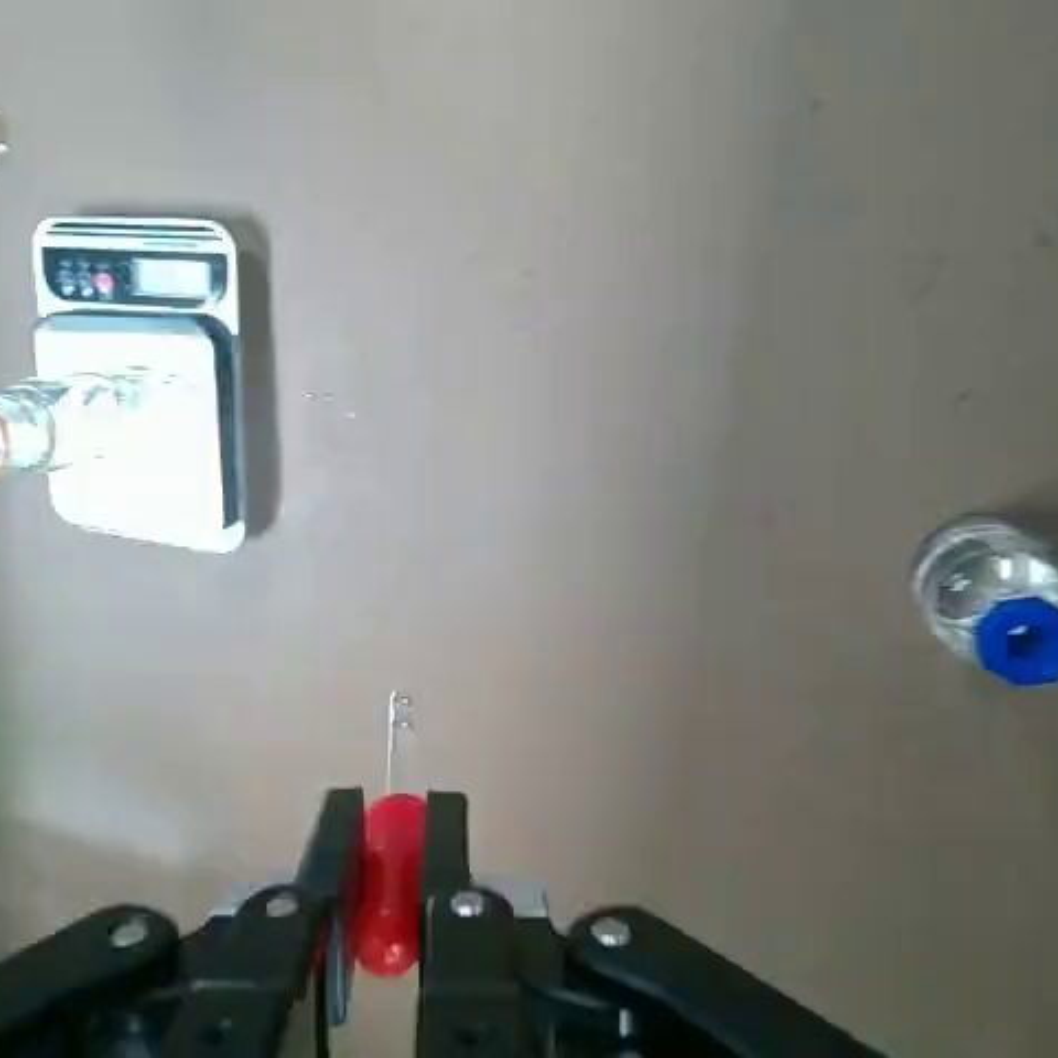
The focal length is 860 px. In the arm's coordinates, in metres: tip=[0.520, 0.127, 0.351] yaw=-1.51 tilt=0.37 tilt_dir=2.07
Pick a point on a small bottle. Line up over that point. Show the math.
Small bottle: pixel (995, 594)
Going straight down, the gripper lands at: (642, 470)
Error right in the picture ≈ 0.159 m
Error up in the picture ≈ -0.029 m
Picture right, in the arm's axes = (cos(yaw), sin(yaw)) = (cos(-1.51), sin(-1.51)) = (0.061, -0.998)
Picture up, in the arm's axes = (-sin(yaw), cos(yaw)) = (0.998, 0.061)
Move = error right * picture right + error up * picture up = 0.159 * (0.061, -0.998) + (-0.029) * (0.998, 0.061) = (-0.019, -0.160) m
Target = tip + move = (0.520, 0.127) + (-0.019, -0.160) = (0.501, -0.033) m
Length of the move = sqrt((-0.019)^2 + (-0.160)^2) = 0.161 m
Already lined up (within 0.02 m)? 0.161 >= 0.02, so no
